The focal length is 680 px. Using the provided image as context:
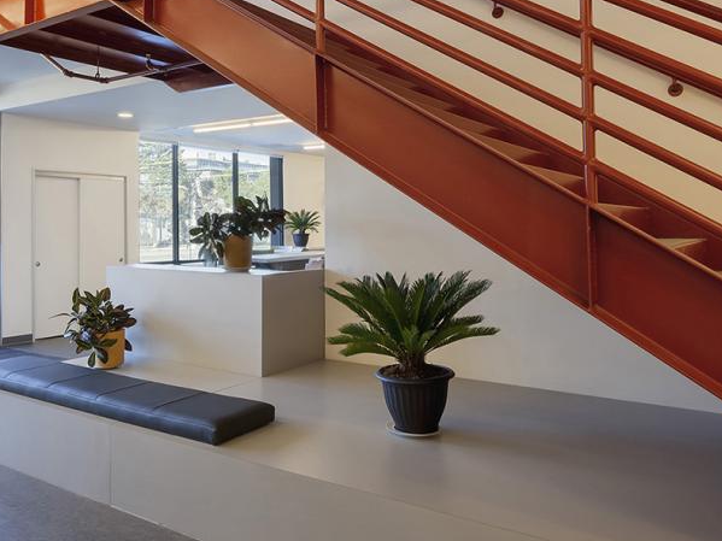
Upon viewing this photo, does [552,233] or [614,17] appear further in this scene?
[614,17]

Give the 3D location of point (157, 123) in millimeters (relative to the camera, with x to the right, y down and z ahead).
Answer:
(-2771, -1995, 8837)

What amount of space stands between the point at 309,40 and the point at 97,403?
2.34 m

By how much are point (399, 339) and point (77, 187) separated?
6.93m

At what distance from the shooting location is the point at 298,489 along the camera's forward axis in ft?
10.0

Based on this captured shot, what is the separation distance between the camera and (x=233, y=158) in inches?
485

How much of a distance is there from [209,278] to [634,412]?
298cm

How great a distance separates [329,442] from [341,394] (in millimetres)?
972

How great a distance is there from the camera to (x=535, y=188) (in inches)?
104

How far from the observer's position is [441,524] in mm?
2717

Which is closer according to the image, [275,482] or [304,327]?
[275,482]

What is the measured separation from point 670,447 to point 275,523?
198 cm

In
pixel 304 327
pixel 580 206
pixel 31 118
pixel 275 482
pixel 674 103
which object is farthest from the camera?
pixel 31 118

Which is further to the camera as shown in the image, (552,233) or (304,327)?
(304,327)

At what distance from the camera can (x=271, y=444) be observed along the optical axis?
11.2 ft

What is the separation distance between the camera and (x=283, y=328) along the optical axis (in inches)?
201

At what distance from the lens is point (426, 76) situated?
2.76 m

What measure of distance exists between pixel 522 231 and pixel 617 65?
198 cm

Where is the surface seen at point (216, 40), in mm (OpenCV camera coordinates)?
(-769, -1220, 3446)

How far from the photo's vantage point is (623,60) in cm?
403

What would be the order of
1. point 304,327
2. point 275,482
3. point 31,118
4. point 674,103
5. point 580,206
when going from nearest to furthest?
point 580,206
point 275,482
point 674,103
point 304,327
point 31,118

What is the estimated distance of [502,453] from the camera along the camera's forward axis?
3.41 metres

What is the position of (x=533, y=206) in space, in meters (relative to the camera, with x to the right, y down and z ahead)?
(0.64, -0.25, 2.62)
